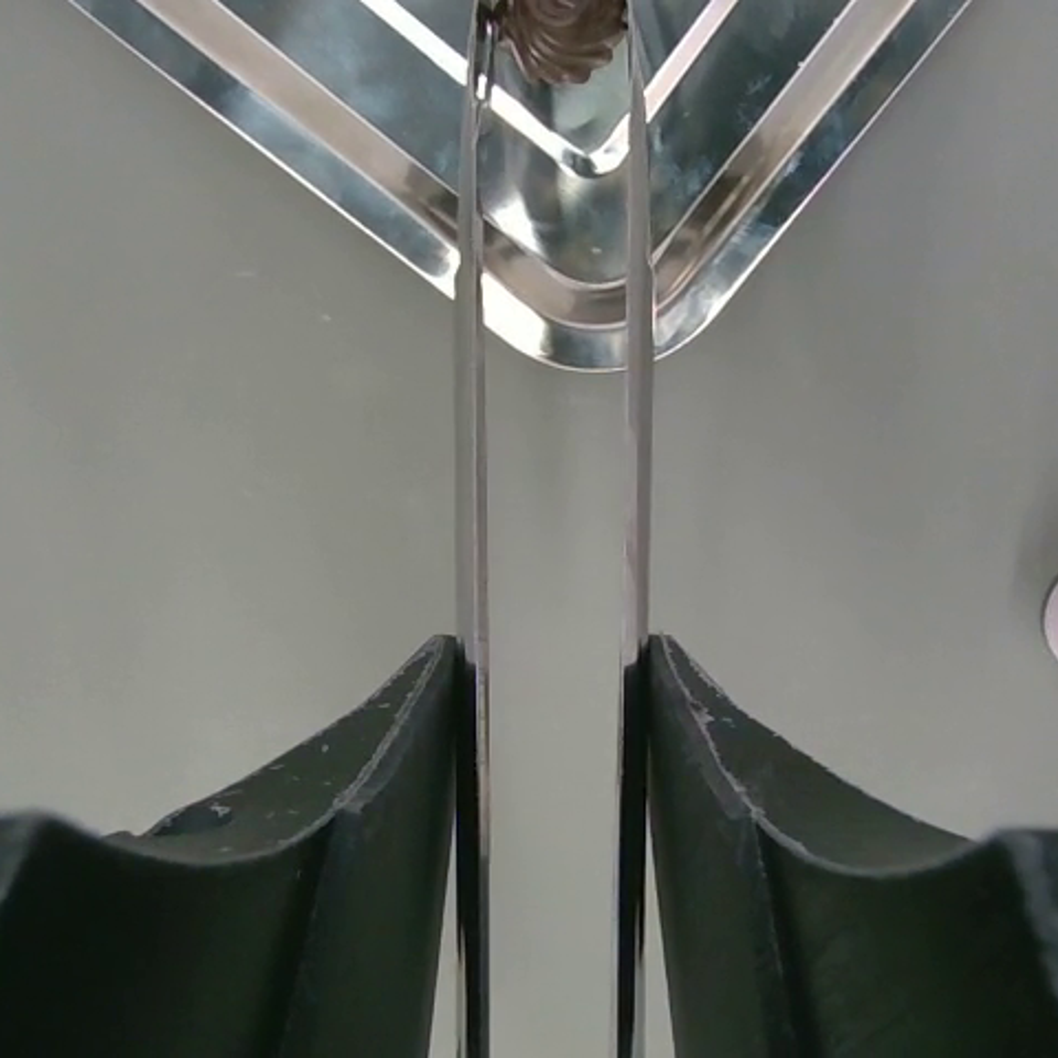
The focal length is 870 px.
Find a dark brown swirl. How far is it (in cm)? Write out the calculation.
Location: (558, 42)
Edge pixels: (503, 41), (618, 41)
Size in the image = 618 - 503 = 115 px
Physical size ≈ 2.6 cm
Distance from the camera = focal length * physical size / size in the image = 870 * 2.6 / 115 = 19.7 cm
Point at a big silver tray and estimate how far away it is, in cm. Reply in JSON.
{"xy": [342, 87], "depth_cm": 20.2}
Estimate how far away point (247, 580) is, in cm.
24.7
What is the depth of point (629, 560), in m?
0.238
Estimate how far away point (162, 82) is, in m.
0.205
